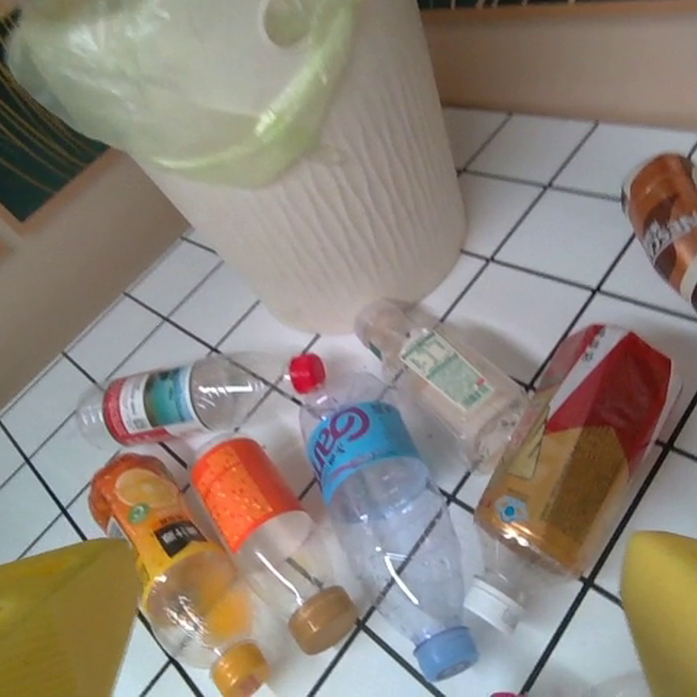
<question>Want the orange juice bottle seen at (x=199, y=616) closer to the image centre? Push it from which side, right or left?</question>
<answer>left</answer>
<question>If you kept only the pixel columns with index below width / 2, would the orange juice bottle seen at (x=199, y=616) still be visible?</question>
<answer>yes</answer>
